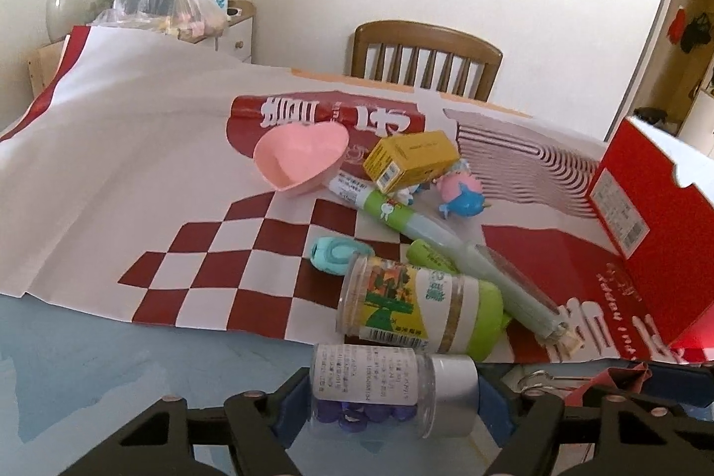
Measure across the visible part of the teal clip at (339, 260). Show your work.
Physical span ≈ 2.4 cm
Endpoints: (337, 275), (345, 235)
Span in pixels = √((345 − 337)² + (275 − 235)²) = 41 px
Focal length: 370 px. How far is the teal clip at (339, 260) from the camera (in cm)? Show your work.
Depth = focal length × physical span ÷ span in pixels = 370 × 2.4 ÷ 41 = 21.7 cm
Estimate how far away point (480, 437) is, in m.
0.177
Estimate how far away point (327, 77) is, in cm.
48.1
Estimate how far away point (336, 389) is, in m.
0.128
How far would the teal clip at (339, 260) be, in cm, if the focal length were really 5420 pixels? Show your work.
Depth = focal length × physical span ÷ span in pixels = 5420 × 2.4 ÷ 41 = 317.3 cm
